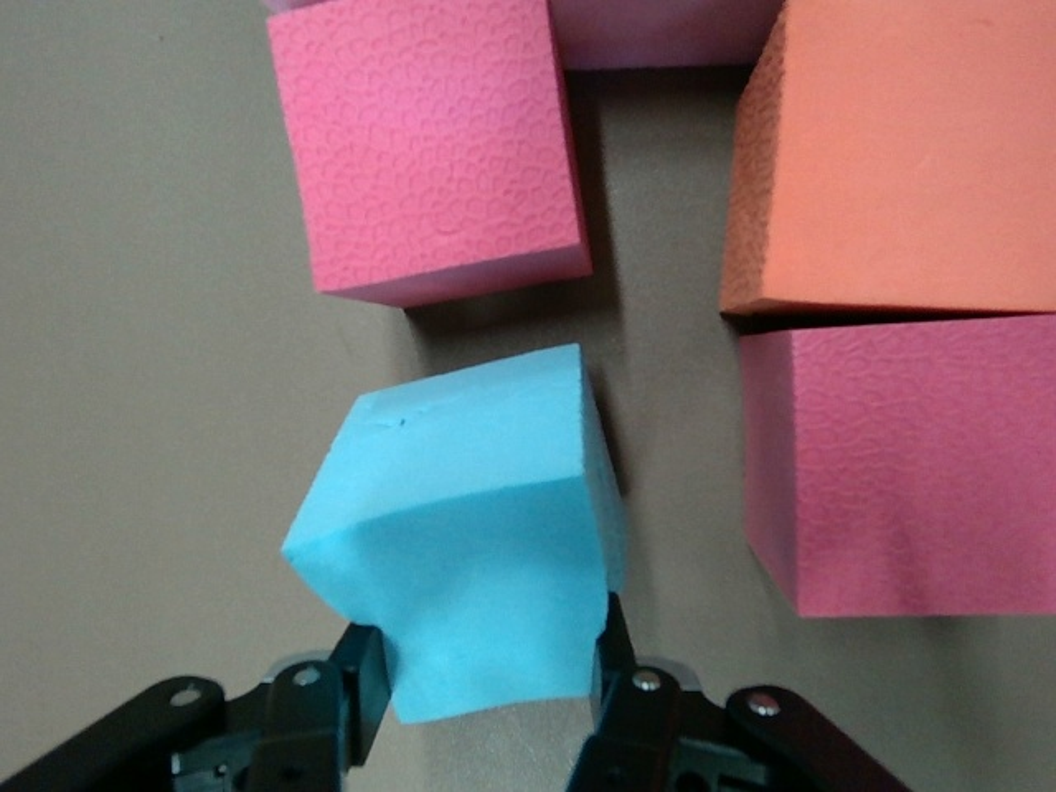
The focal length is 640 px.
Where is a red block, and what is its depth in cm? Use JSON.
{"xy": [431, 149], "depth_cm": 13.4}
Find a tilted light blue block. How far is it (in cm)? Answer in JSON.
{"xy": [464, 546], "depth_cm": 12.1}
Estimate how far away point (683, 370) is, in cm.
19.0
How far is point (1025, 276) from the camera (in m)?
0.122
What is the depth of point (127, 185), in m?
0.205
